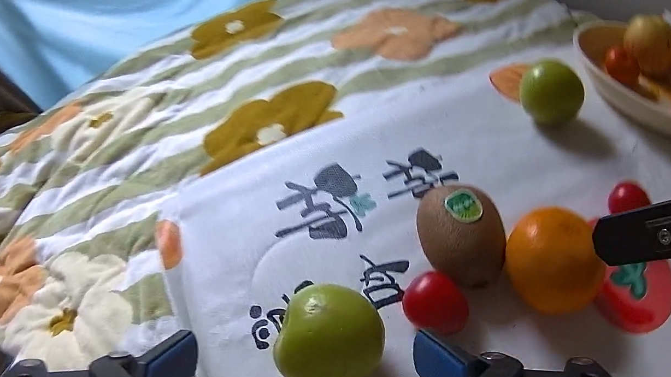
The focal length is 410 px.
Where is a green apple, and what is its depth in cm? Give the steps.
Position in the image: (328, 346)
Endpoints: (282, 324), (380, 358)
Span in pixels = √((380 - 282)² + (358 - 324)²) = 104 px
Actual span ≈ 4.8 cm
Distance = focal length × actual span / span in pixels = 410 × 4.8 / 104 = 18.9 cm
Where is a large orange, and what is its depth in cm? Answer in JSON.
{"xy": [556, 270], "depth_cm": 16.7}
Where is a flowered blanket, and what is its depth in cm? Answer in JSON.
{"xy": [31, 240], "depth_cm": 68.4}
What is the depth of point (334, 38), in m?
0.840
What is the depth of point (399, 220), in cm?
25.9
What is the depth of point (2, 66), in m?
1.106
